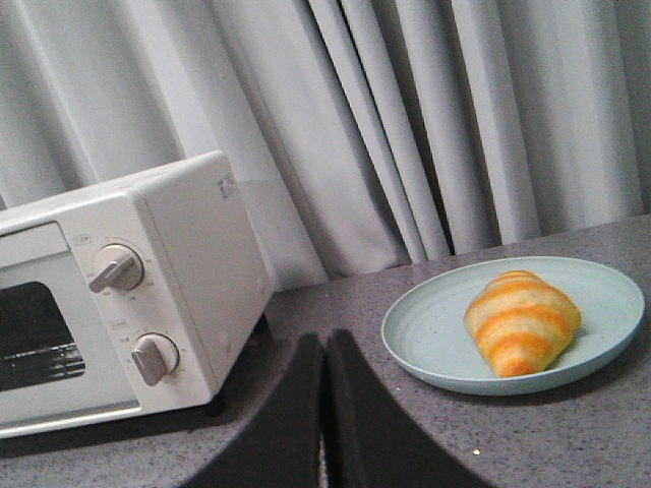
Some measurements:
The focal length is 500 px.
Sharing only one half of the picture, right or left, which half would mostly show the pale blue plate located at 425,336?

right

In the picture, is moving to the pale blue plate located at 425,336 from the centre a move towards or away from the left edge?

away from

